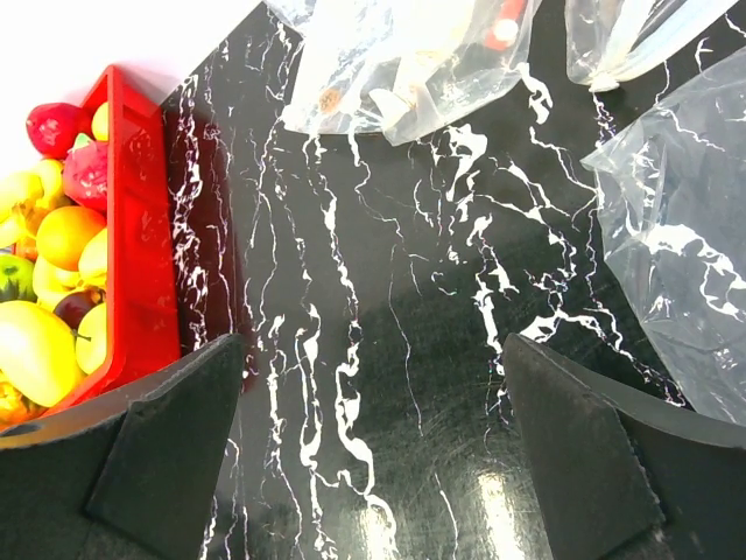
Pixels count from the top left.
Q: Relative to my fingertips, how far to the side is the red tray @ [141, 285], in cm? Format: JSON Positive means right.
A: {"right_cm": -23.3}
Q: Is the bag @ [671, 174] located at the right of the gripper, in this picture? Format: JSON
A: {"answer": true}
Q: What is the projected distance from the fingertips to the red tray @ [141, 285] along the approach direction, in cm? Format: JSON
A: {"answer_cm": 21.2}
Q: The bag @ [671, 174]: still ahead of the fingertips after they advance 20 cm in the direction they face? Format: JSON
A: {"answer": false}
